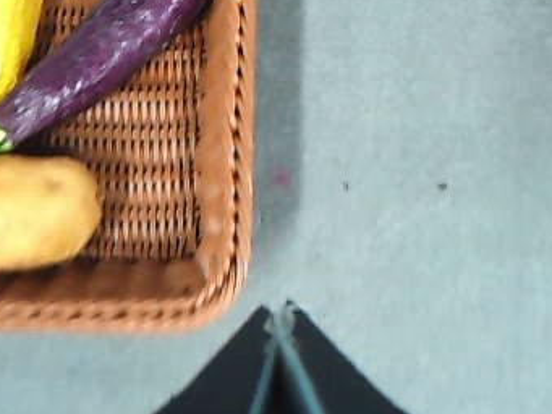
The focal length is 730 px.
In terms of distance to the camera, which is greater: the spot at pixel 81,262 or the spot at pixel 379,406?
the spot at pixel 81,262
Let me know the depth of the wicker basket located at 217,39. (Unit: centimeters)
~37.7 centimetres
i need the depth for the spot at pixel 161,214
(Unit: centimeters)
~39.9 centimetres
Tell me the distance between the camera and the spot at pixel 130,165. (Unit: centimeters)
~40.2 centimetres
